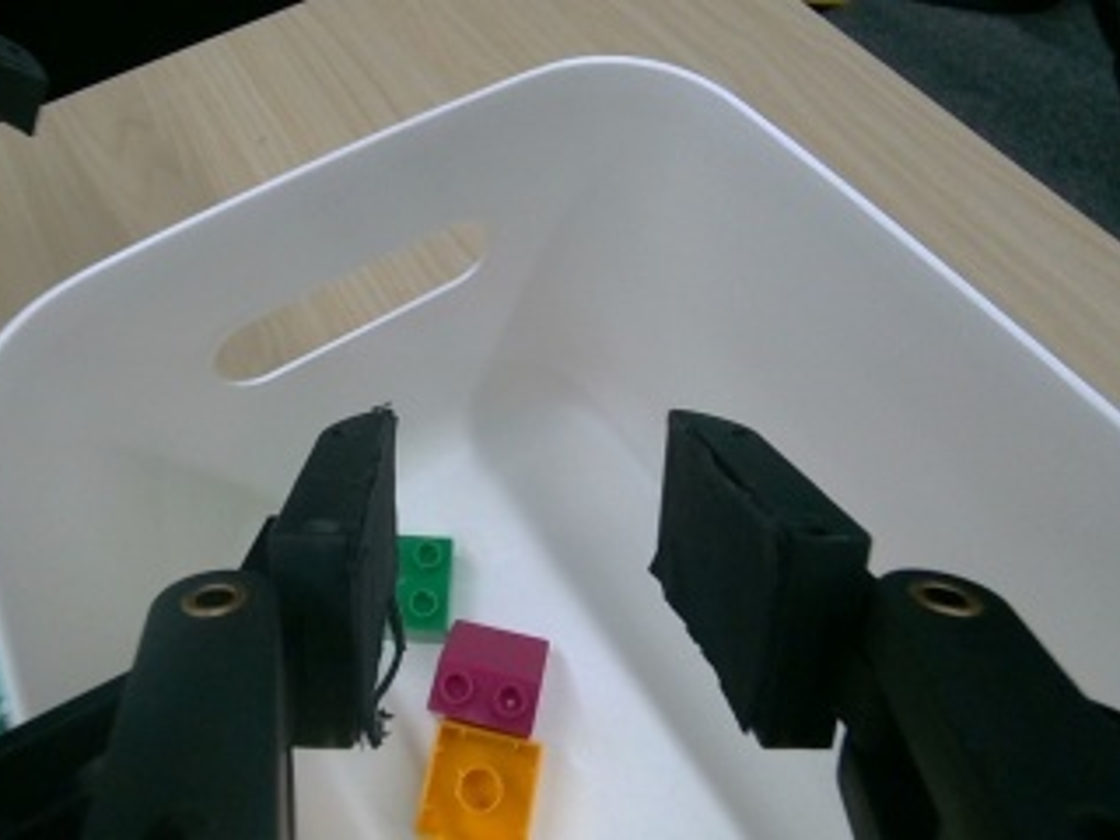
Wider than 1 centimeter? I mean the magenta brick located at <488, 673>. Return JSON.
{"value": true}
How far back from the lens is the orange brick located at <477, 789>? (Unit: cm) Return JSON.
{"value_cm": 22.0}
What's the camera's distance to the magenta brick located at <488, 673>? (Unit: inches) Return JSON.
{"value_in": 8.9}
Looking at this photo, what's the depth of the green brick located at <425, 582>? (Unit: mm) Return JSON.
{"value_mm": 247}
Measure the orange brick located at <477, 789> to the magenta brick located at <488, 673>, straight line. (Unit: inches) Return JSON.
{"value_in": 1.3}
